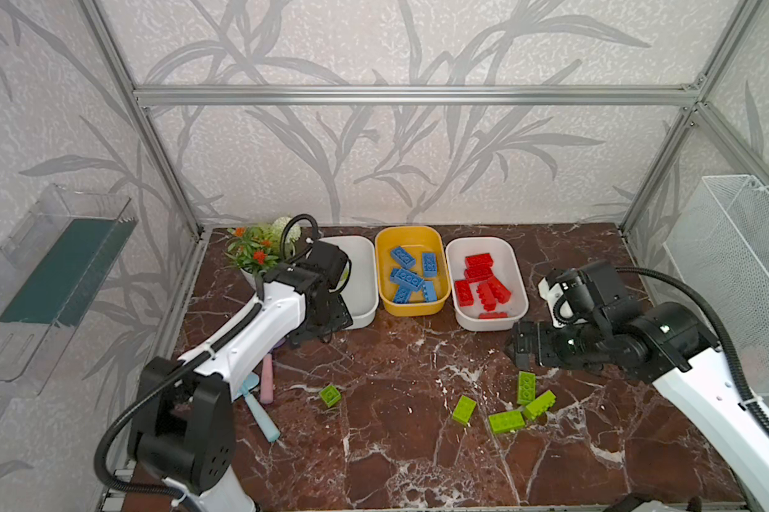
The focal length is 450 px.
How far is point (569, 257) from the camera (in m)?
1.179
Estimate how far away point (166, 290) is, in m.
1.148
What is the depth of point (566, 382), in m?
0.951
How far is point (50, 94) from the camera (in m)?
0.758
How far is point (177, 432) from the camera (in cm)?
48.0
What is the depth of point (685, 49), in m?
0.908
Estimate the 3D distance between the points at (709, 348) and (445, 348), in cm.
58.0
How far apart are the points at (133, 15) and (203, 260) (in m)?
0.554
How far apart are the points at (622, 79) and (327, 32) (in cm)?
62.1
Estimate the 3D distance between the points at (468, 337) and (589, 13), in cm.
68.7
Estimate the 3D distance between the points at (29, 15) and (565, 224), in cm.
121.9
